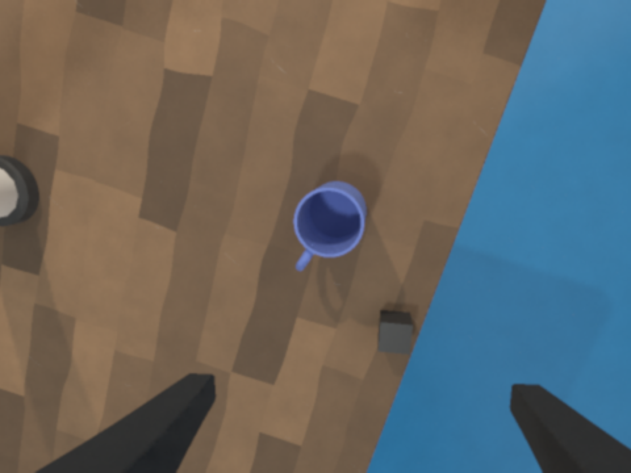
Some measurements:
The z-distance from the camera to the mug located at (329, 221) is 47.7 centimetres.
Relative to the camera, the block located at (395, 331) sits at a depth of 45.8 centimetres.
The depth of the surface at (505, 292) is 114.9 centimetres.
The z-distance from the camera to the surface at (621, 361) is 114.0 centimetres.
